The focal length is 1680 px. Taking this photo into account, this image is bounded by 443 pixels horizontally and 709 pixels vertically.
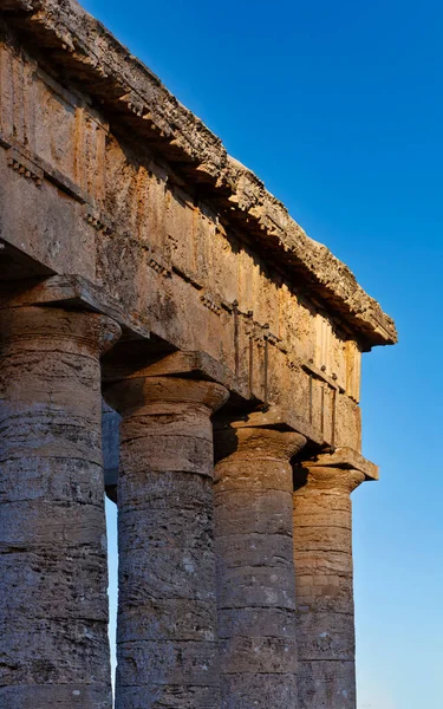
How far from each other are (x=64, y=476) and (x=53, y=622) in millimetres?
1600

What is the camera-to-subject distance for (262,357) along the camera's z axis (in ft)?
82.1

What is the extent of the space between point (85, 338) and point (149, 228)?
2.70m

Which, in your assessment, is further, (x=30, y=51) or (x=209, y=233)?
(x=209, y=233)

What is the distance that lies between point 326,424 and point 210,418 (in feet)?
13.5

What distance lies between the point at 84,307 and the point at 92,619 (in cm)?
351

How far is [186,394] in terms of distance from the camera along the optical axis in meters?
22.1

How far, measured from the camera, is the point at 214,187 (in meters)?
22.9

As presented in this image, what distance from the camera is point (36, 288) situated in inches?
738

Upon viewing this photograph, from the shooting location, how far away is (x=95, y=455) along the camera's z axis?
1895cm

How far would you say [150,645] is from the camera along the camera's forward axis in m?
20.9

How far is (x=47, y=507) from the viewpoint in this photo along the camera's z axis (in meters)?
18.2

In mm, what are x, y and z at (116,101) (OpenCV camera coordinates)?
(-1262, -3042, 20203)

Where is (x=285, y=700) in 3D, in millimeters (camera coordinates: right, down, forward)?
(922, 4995, 24328)

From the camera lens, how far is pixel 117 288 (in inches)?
797

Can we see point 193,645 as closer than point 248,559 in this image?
Yes

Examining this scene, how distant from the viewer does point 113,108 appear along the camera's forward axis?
20359 millimetres

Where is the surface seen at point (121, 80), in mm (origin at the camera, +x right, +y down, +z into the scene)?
(-1190, -3240, 19938)

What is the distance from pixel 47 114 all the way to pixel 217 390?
505cm

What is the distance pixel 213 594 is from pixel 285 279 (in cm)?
655
